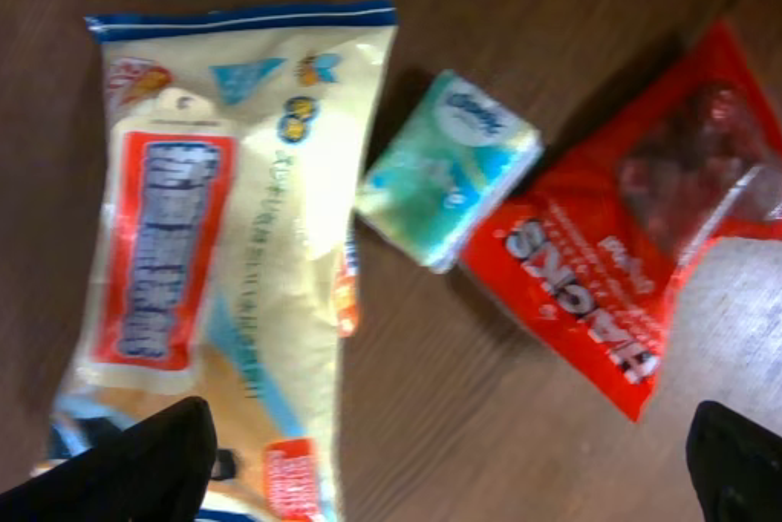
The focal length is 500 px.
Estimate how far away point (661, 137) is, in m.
0.221
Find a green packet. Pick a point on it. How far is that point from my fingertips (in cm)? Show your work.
Where the fingertips would meet: at (447, 427), depth ≈ 9.5 cm
Green packet: at (464, 149), depth ≈ 21.1 cm
Ahead = object depth - fingertip depth = 21.1 - 9.5 = 11.6 cm
Right of the fingertips ≈ 0.7 cm
Down from the fingertips ≈ -7.5 cm
Distance = sqrt(ahead^2 + right^2 + down^2) = sqrt(11.6^2 + 0.7^2 + (-7.5)^2) = 13.8 cm
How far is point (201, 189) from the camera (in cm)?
18.3
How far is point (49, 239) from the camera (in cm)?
24.2
